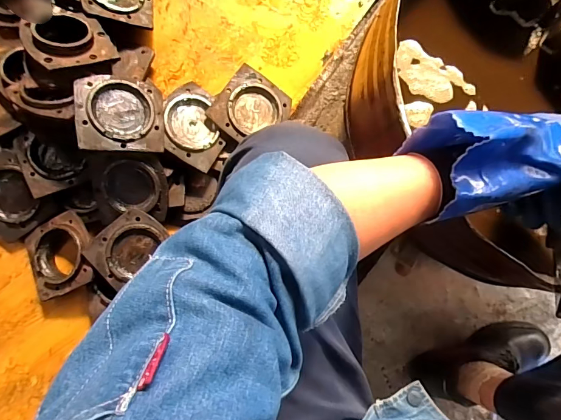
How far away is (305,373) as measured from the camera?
0.337 m

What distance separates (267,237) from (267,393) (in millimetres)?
86

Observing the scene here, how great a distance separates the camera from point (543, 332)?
0.815 meters

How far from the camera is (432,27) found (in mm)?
544

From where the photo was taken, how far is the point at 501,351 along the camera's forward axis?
75.3 cm

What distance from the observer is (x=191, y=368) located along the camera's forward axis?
0.156 metres

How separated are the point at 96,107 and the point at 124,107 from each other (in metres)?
0.054

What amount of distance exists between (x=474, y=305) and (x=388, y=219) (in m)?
0.670

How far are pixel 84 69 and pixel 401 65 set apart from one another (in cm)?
65.7

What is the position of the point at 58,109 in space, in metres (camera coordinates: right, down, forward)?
(-0.457, -0.207, 0.762)

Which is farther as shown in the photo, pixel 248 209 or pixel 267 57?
pixel 267 57

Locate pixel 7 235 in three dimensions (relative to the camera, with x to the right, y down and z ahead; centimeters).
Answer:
(-71.4, 6.6, 96.1)

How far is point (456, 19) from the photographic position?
554mm

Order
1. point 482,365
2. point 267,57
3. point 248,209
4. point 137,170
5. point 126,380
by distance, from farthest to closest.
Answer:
point 267,57
point 137,170
point 482,365
point 248,209
point 126,380

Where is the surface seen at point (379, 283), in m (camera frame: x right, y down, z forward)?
(0.212, 0.157, 0.826)

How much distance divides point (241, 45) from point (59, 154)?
0.505m

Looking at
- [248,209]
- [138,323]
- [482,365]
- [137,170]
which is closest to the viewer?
[138,323]

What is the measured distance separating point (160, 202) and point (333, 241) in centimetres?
64.2

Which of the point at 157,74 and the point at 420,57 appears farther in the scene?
the point at 157,74

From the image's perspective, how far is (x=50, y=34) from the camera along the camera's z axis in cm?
76.4

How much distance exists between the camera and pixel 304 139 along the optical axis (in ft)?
1.075

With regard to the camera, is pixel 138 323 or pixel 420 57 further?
pixel 420 57

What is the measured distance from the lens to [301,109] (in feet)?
2.876
